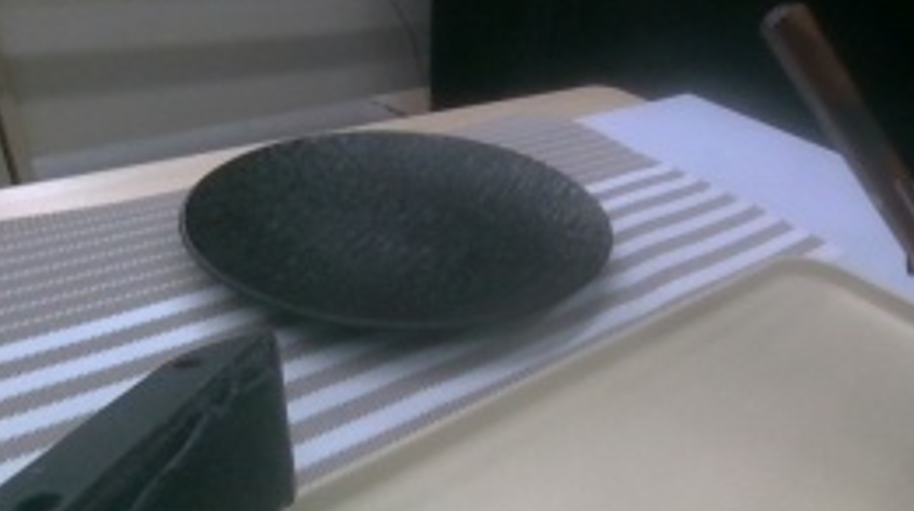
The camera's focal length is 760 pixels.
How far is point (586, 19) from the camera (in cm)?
151.4
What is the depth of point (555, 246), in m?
0.39
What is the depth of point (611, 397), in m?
0.32
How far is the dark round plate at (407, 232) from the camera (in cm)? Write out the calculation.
Physical size ≈ 20.1 cm
Edge pixels: (183, 231), (607, 231)
Size in pixels = 607 − 183 = 424 px
Distance from the camera = focal length × physical size ÷ size in pixels = 760 × 20.1 ÷ 424 = 36.0 cm
